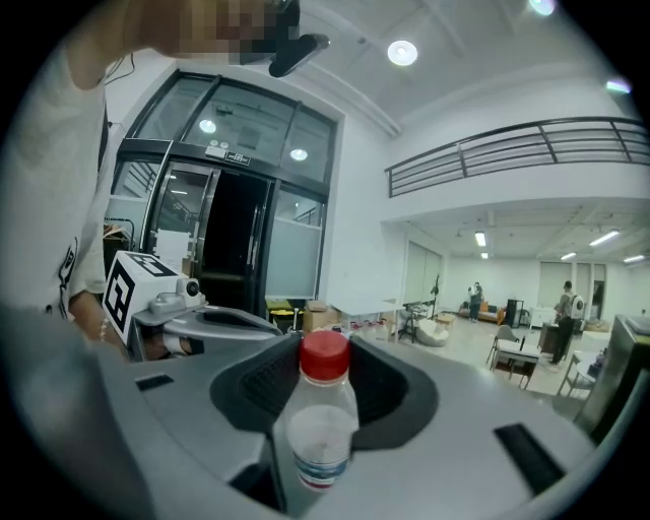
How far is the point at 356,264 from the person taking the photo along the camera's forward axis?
2.755 metres

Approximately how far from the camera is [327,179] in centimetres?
267.2

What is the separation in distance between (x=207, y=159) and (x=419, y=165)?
3635 mm

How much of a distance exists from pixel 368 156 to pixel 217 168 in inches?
111.53

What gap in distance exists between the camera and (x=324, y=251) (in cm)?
258.1

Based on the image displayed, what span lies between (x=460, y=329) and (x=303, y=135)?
6730mm

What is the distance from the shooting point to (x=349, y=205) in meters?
2.608

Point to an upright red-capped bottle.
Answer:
(323, 410)

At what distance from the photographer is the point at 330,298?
246.3 cm

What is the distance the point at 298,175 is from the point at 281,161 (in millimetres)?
366

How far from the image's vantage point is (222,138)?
165.9 cm

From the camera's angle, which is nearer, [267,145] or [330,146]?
[267,145]

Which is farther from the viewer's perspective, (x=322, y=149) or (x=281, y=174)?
(x=322, y=149)

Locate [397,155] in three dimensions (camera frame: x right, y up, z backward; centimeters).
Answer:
(162.6, 250.1, -298.7)

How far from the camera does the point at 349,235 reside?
263.1 centimetres

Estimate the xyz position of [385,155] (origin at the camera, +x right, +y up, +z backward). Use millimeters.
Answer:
(1386, 2588, -3153)

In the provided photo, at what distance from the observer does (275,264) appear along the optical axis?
2.303 m

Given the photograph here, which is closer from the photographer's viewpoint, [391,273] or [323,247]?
[323,247]
